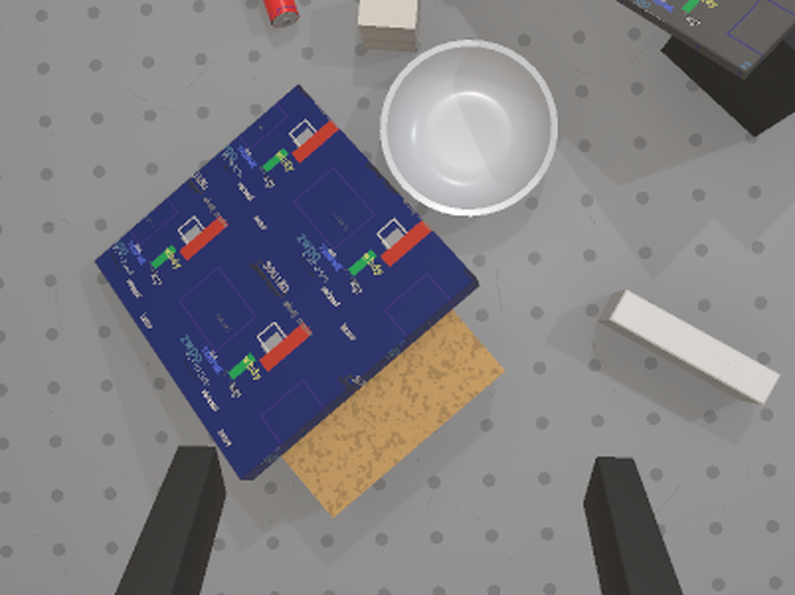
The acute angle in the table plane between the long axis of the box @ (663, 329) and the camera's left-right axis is 29°.
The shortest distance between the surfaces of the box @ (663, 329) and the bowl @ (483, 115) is 2.4 inches.
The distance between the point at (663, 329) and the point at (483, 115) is 5.1 inches.
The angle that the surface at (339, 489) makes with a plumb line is 90°.
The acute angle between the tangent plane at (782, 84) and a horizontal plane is 90°.
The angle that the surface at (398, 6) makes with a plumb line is 90°.
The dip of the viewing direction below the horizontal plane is 85°.
